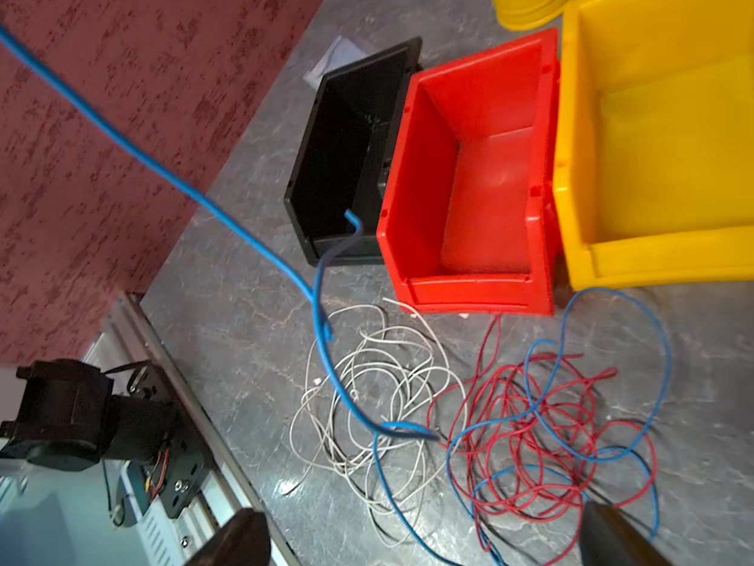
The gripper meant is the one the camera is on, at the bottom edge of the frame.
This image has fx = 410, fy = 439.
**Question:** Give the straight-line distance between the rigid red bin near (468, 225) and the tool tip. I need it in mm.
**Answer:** My estimate: 288 mm.

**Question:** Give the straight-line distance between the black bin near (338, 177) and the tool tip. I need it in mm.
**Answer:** My estimate: 383 mm.

